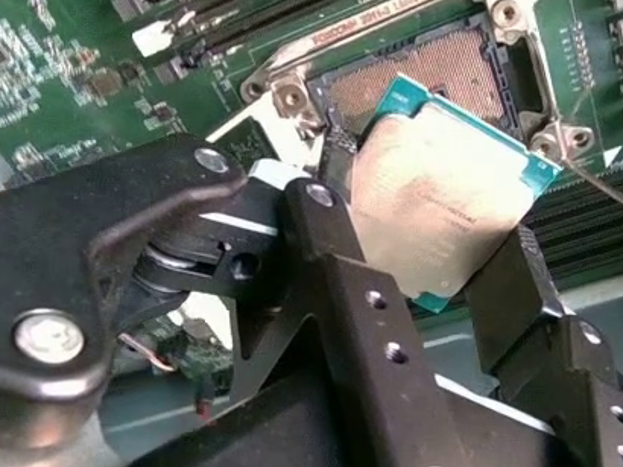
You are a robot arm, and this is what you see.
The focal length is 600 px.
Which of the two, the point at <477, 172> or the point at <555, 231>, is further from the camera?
I'd go with the point at <555, 231>.
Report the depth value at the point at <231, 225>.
About 4.1 inches.
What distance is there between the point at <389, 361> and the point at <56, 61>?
I'd say 6.8 inches.
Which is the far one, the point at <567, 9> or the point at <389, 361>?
The point at <567, 9> is farther.
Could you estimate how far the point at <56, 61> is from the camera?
Depth: 8.0 inches.
